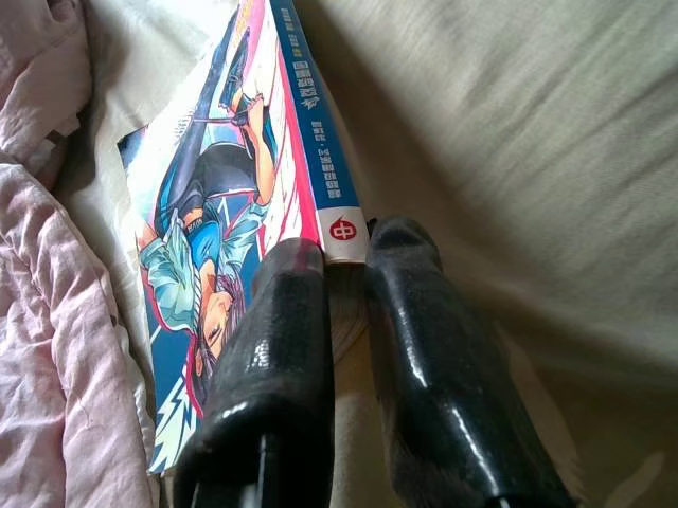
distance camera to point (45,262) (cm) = 28.1
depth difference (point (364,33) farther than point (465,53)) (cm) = 3.2
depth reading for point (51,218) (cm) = 30.1
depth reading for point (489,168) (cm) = 12.3
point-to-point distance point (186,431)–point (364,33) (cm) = 18.4
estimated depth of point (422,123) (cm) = 14.1
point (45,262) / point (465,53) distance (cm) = 28.6
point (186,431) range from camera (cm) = 18.2
